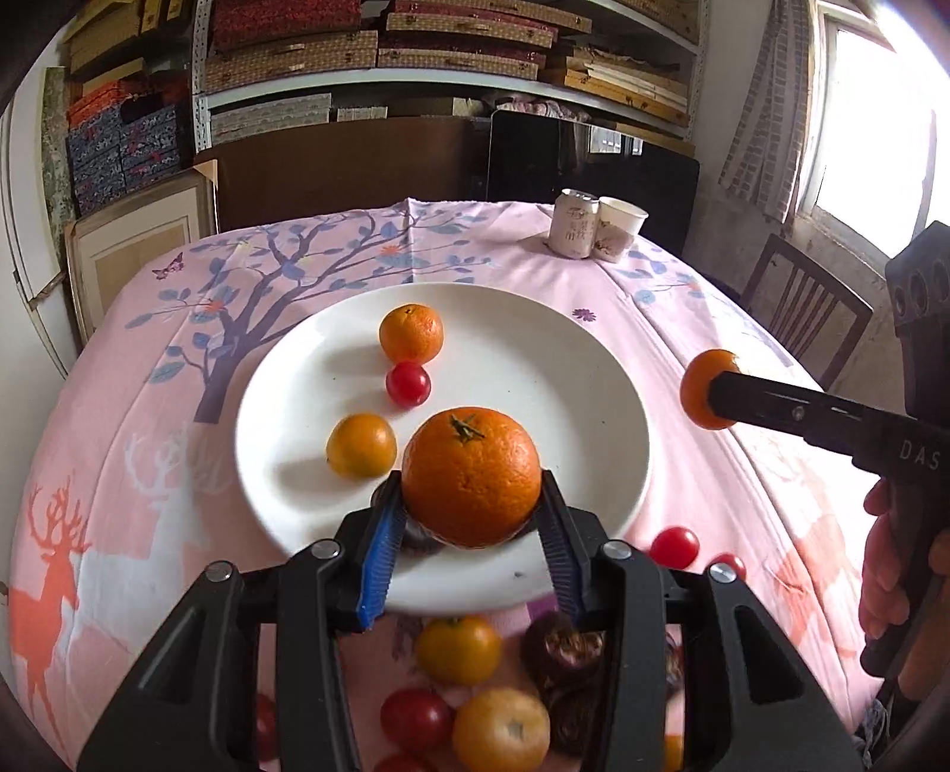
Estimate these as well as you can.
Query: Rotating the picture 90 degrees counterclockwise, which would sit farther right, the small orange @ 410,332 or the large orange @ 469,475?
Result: the large orange
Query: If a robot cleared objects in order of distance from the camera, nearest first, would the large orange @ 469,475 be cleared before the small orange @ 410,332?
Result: yes
